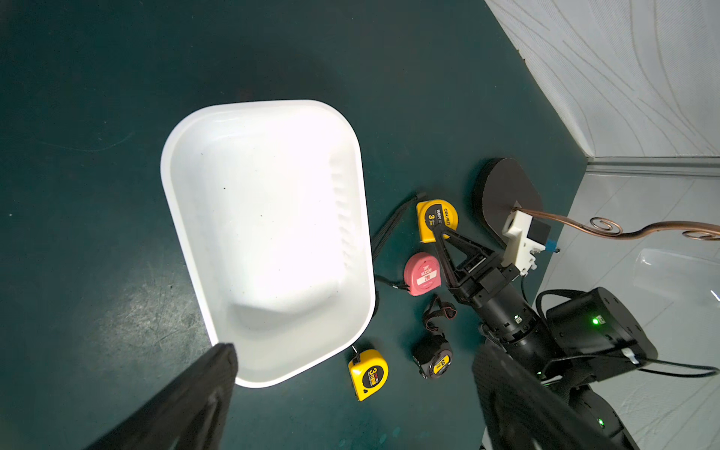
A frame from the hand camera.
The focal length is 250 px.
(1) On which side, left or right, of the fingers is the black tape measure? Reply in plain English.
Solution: Right.
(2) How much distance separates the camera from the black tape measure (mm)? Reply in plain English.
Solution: About 407 mm from the camera.
